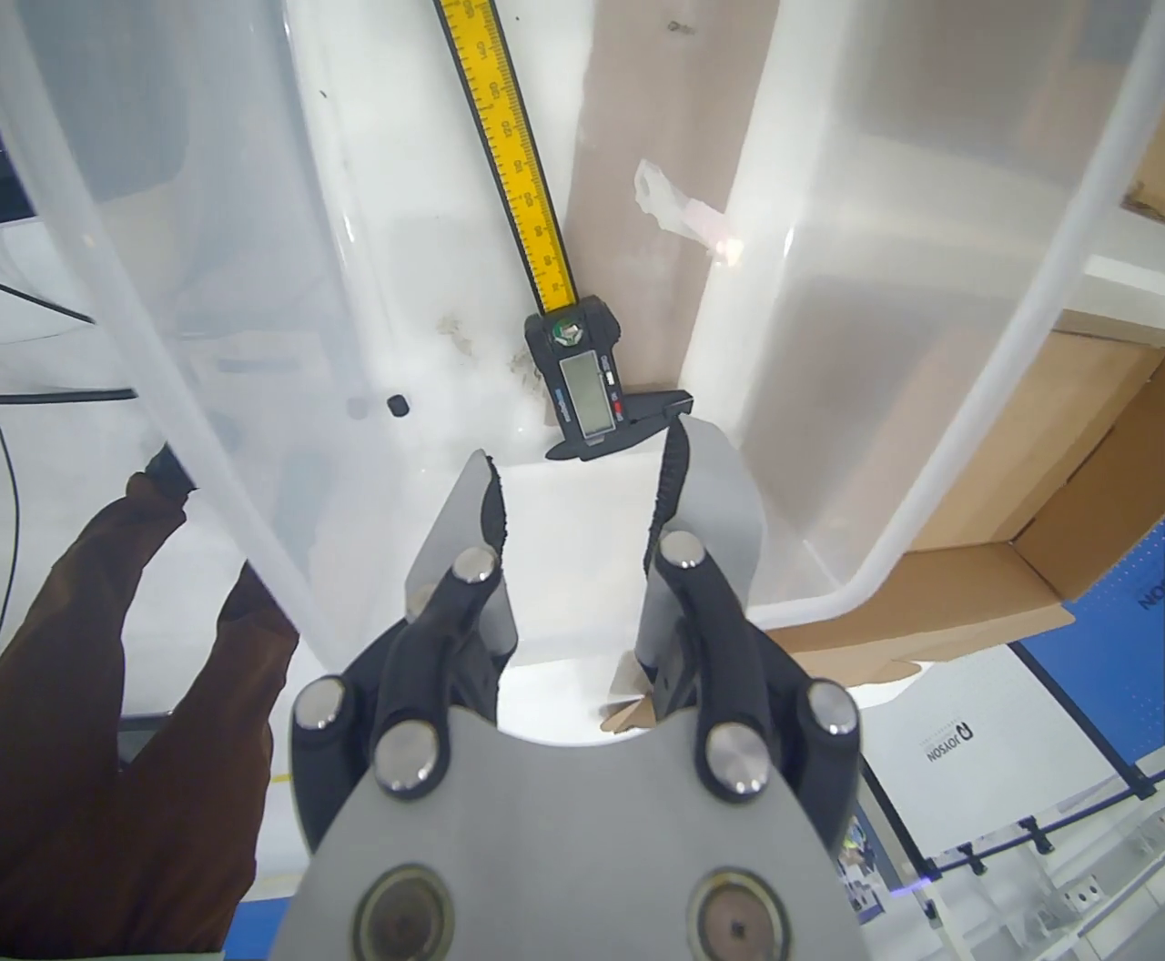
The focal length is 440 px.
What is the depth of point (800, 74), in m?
0.137
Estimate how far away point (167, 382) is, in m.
0.075
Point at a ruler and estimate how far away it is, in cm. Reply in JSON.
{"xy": [471, 25], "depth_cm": 11.2}
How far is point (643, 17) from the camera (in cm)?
12.2
